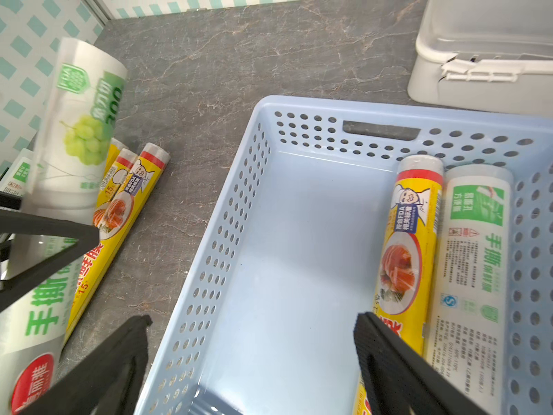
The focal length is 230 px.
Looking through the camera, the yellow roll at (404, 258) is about 22 centimetres away.
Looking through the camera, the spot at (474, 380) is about 18 centimetres away.
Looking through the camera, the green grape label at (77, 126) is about 14 centimetres away.
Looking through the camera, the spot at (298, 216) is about 29 centimetres away.
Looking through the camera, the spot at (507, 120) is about 21 centimetres away.
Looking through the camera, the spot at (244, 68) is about 40 centimetres away.
